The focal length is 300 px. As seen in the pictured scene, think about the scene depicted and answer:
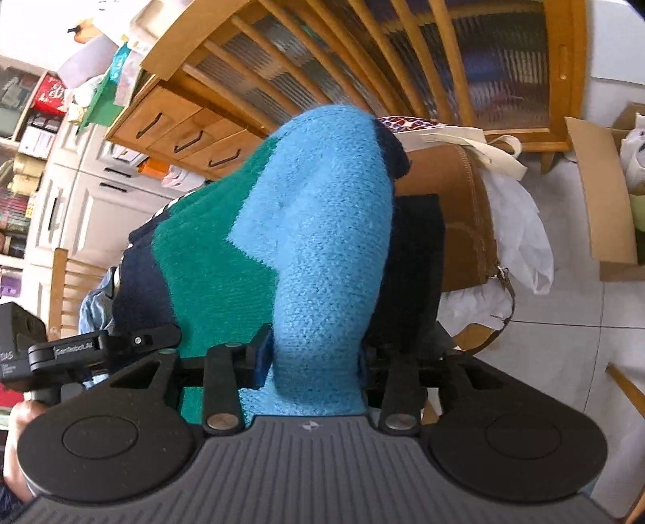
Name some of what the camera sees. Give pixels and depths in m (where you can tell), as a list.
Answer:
- cardboard box (605,193)
- brown bag (463,210)
- sweater (322,241): 0.111 m

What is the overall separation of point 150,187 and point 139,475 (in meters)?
1.439

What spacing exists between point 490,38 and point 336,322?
58.0 cm

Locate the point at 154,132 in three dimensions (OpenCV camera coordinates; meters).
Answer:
(-0.463, -0.381, 0.687)

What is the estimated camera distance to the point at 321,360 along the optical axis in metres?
0.099

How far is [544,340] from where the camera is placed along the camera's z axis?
617mm

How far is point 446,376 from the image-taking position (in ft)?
0.256

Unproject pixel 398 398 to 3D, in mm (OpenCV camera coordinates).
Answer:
(20, 32, 68)

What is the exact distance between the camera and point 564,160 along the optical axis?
0.628 m

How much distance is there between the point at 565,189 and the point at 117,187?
65.18 inches

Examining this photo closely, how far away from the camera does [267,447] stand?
5.0 centimetres

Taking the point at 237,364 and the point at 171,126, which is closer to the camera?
the point at 237,364

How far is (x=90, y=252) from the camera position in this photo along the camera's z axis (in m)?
0.981

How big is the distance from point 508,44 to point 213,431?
2.109 ft

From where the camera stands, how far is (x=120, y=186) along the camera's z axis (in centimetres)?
107.4

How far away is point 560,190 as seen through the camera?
63.5cm

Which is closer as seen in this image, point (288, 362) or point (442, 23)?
point (288, 362)
